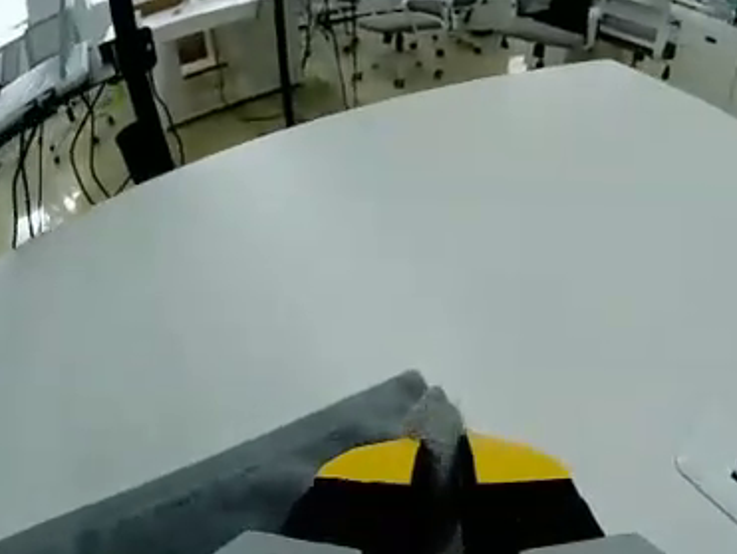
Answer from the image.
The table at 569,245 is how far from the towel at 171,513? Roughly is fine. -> About 297 mm.
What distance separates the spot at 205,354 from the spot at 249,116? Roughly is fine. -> About 2552 mm.
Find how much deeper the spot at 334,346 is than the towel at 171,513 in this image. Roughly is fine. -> About 67 mm.
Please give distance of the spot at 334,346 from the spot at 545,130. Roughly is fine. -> About 331 mm.
